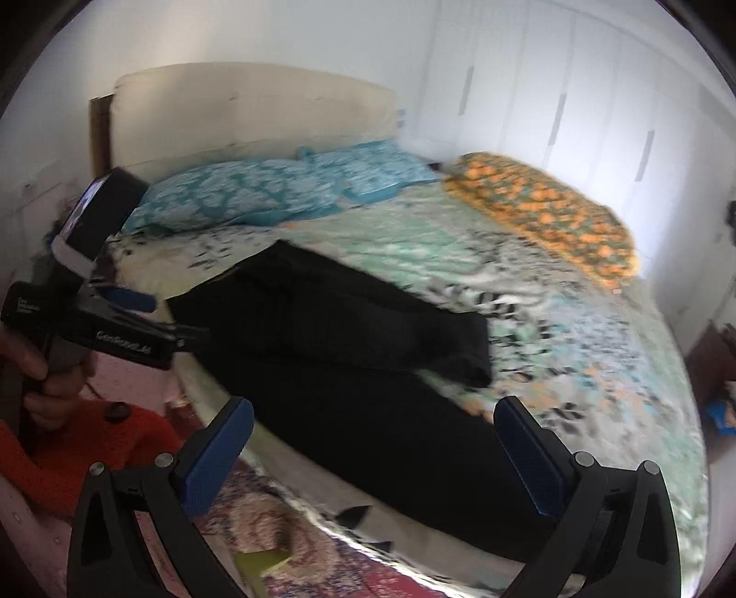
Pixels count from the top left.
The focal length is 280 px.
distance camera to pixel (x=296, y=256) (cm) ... 60.7
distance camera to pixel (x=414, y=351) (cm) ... 44.4
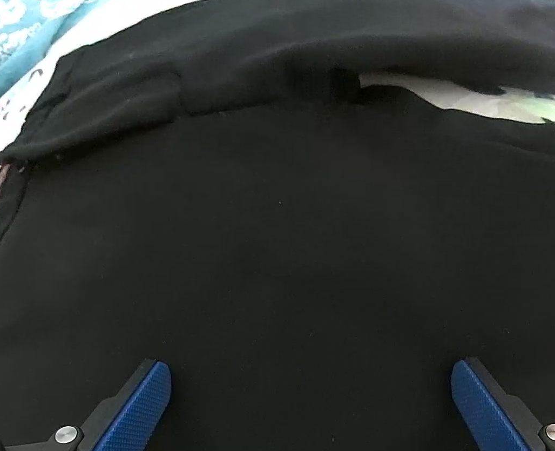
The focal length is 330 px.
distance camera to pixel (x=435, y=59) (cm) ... 12.2
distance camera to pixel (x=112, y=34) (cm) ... 25.3
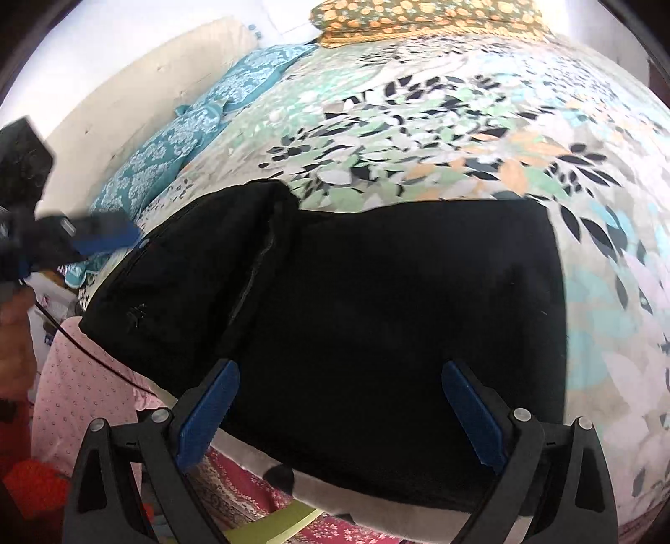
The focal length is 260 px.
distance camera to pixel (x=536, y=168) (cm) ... 17.4
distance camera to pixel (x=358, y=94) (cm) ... 39.8
